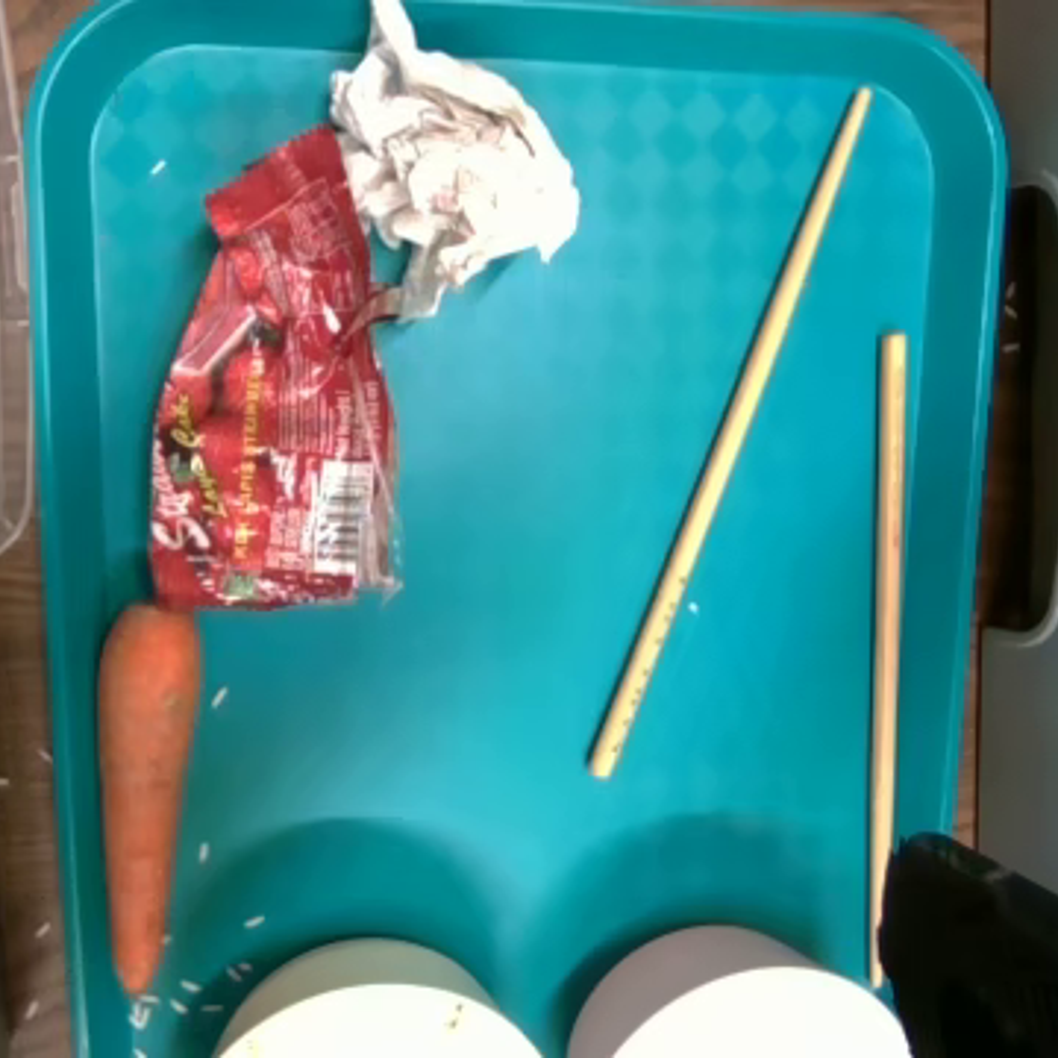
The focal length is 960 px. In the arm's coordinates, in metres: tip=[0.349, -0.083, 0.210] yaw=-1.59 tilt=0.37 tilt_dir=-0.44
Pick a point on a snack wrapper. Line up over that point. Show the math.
Snack wrapper: pixel (274, 412)
Spot straight below the gripper: (328, 567)
Error right in the image ≈ -0.016 m
Error up in the image ≈ 0.046 m
Image right, in the arm's axes = (cos(yaw), sin(yaw)) = (cos(-1.59), sin(-1.59)) = (-0.019, -1.000)
Image up, in the arm's axes = (-sin(yaw), cos(yaw)) = (1.000, -0.019)
Move = error right × image right + error up × image up = -0.016 × (-0.019, -1.000) + 0.046 × (1.000, -0.019) = (0.046, 0.015) m
Target = tip + move = (0.349, -0.083) + (0.046, 0.015) = (0.395, -0.068) m
Length of the move = √(0.046² + 0.015²) = 0.048 m
Already lined up (within 0.02 m)? 0.048 ≥ 0.02, so no
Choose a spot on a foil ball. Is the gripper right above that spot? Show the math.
Foil ball: pixel (445, 163)
Spot straight below the gripper: (328, 567)
Error right in the image ≈ 0.029 m
Error up in the image ≈ 0.111 m
Image right, in the arm's axes = (cos(yaw), sin(yaw)) = (cos(-1.59), sin(-1.59)) = (-0.019, -1.000)
Image up, in the arm's axes = (-sin(yaw), cos(yaw)) = (1.000, -0.019)
Move = error right × image right + error up × image up = 0.029 × (-0.019, -1.000) + 0.111 × (1.000, -0.019) = (0.110, -0.031) m
Target = tip + move = (0.349, -0.083) + (0.110, -0.031) = (0.459, -0.114) m
Length of the move = √(0.110² + (-0.031)²) = 0.114 m
Lined up (within 0.02 m)? 0.114 ≥ 0.02, so no
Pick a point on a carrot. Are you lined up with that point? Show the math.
Carrot: pixel (148, 780)
Spot straight below the gripper: (328, 567)
Error right in the image ≈ -0.055 m
Error up in the image ≈ -0.064 m
Image right, in the arm's axes = (cos(yaw), sin(yaw)) = (cos(-1.59), sin(-1.59)) = (-0.019, -1.000)
Image up, in the arm's axes = (-sin(yaw), cos(yaw)) = (1.000, -0.019)
Move = error right × image right + error up × image up = -0.055 × (-0.019, -1.000) + (-0.064) × (1.000, -0.019) = (-0.063, 0.056) m
Target = tip + move = (0.349, -0.083) + (-0.063, 0.056) = (0.286, -0.027) m
Length of the move = √((-0.063)² + 0.056²) = 0.084 m
Lined up (within 0.02 m)? 0.084 ≥ 0.02, so no
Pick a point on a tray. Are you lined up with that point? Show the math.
Tray: pixel (780, 733)
Spot straight below the gripper: (328, 567)
Error right in the image ≈ 0.160 m
Error up in the image ≈ -0.066 m
Image right, in the arm's axes = (cos(yaw), sin(yaw)) = (cos(-1.59), sin(-1.59)) = (-0.019, -1.000)
Image up, in the arm's axes = (-sin(yaw), cos(yaw)) = (1.000, -0.019)
Move = error right × image right + error up × image up = 0.160 × (-0.019, -1.000) + (-0.066) × (1.000, -0.019) = (-0.069, -0.159) m
Target = tip + move = (0.349, -0.083) + (-0.069, -0.159) = (0.280, -0.242) m
Length of the move = √((-0.069)² + (-0.159)²) = 0.173 m
Lined up (within 0.02 m)? 0.173 ≥ 0.02, so no
